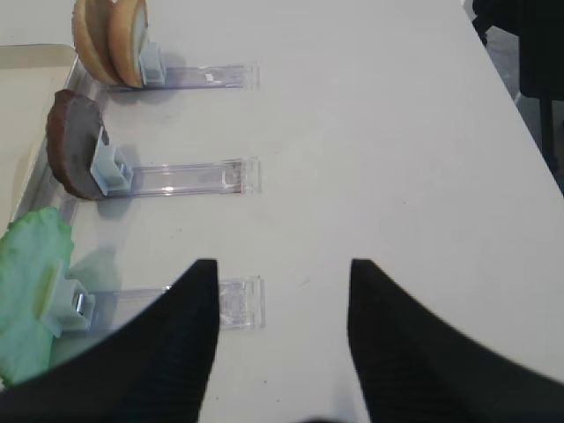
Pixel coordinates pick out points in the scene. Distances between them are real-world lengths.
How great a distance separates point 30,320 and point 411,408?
27.6cm

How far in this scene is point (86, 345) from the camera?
31.4cm

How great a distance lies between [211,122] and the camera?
1.480 ft

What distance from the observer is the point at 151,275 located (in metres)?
0.347

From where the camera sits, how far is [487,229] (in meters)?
0.372

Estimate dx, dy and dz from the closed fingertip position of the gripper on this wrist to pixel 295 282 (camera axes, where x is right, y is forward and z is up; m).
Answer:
(0.009, 0.220, -0.042)

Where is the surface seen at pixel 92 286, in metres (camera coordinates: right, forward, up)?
(-0.152, 0.342, -0.070)

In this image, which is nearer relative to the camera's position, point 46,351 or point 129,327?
point 129,327

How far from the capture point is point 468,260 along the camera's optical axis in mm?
355

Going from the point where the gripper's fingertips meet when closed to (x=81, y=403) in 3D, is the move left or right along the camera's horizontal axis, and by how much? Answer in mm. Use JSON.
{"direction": "left", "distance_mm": 26}

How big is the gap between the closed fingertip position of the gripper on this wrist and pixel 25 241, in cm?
21.7

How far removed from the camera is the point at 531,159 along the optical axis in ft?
1.379

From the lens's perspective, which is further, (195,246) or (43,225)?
(195,246)

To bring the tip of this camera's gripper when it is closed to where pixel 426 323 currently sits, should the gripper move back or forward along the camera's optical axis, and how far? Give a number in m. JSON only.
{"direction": "back", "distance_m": 0.039}

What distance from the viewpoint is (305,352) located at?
12.20 inches

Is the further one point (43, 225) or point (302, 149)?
point (302, 149)

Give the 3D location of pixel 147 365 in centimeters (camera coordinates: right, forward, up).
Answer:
(-2.2, 6.8, -2.6)

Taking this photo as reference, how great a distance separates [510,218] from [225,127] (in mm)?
284

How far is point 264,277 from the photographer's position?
1.134 ft

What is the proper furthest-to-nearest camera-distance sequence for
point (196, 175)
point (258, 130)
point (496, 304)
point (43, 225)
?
point (258, 130) > point (196, 175) > point (496, 304) > point (43, 225)

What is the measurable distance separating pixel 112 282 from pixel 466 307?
0.907 feet

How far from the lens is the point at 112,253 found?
36.0 cm

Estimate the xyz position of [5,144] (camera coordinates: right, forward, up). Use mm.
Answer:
(-278, 433, 54)

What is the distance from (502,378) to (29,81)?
1.840 ft

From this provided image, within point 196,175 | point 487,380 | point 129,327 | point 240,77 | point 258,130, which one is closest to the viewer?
point 487,380

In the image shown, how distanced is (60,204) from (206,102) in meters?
0.179

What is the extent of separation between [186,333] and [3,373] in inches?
8.72
